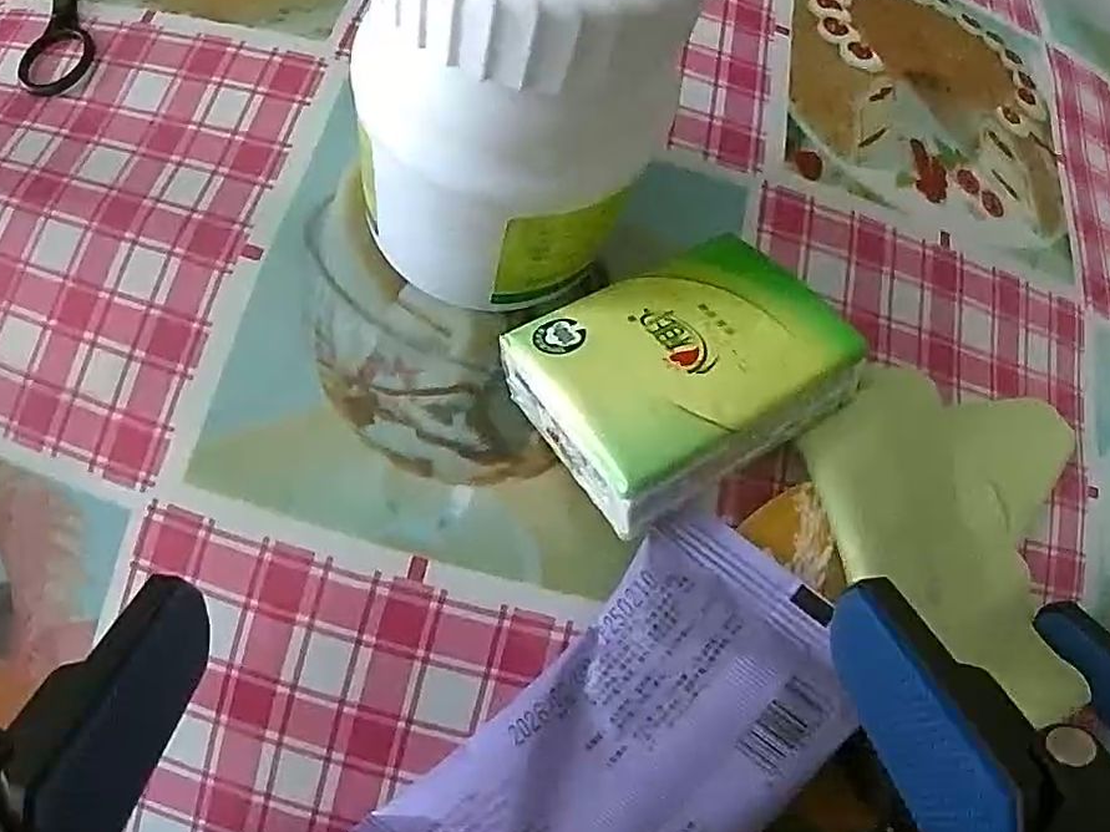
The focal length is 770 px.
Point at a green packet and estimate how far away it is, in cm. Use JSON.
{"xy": [667, 375], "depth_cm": 14.9}
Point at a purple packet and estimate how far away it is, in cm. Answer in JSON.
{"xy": [612, 791], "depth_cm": 13.1}
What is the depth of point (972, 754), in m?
0.067
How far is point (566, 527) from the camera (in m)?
0.163
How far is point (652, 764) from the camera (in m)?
0.132
